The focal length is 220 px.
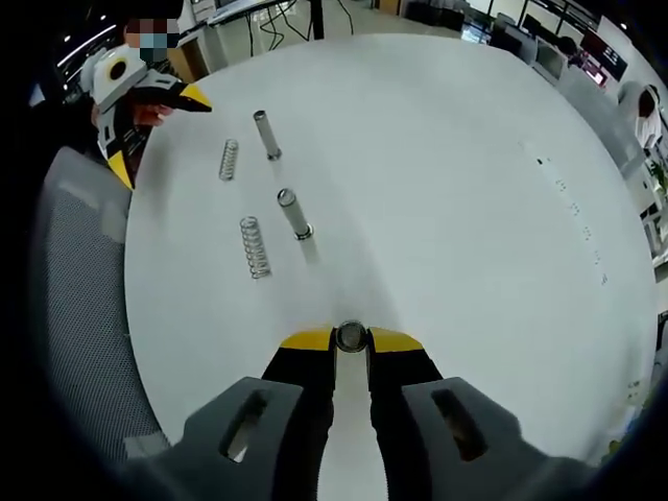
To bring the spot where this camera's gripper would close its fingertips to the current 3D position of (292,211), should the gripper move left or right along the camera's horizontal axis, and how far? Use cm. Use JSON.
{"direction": "left", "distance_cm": 3.4}

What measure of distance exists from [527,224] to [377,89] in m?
0.28

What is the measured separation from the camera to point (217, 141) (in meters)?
0.24

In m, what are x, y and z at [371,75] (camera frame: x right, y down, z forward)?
(0.048, -0.277, 0.294)

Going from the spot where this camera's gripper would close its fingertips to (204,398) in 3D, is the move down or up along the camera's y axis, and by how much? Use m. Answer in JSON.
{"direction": "down", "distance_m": 0.070}

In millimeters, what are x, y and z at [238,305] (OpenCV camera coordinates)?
(-82, 51, 157)

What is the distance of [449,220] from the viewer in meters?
0.18

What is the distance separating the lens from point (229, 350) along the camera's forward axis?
14.2cm

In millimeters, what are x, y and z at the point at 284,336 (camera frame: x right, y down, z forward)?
(-42, 70, 148)

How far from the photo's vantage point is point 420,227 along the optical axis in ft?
0.60

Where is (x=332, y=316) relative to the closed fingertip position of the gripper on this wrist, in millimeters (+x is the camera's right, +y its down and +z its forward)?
(-11, -7, 29)

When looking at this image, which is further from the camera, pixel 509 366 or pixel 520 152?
pixel 520 152

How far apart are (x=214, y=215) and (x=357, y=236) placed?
14.0 centimetres

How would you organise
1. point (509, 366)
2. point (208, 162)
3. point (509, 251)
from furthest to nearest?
point (208, 162) → point (509, 251) → point (509, 366)

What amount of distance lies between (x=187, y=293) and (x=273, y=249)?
0.309 ft

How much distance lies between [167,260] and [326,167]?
19.0cm

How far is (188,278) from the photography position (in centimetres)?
16.6

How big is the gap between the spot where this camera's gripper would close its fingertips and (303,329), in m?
0.04

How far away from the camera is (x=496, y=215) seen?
0.19m

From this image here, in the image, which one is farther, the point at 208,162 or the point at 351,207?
the point at 208,162

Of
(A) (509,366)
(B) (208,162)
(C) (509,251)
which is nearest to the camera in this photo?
(A) (509,366)

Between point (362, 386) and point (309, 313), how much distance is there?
67 mm

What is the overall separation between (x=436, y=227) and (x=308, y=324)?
0.437 ft

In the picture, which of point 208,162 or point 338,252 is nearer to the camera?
point 338,252

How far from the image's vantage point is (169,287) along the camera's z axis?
0.16 metres

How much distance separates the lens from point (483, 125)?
0.25m

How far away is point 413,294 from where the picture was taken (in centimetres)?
15.9
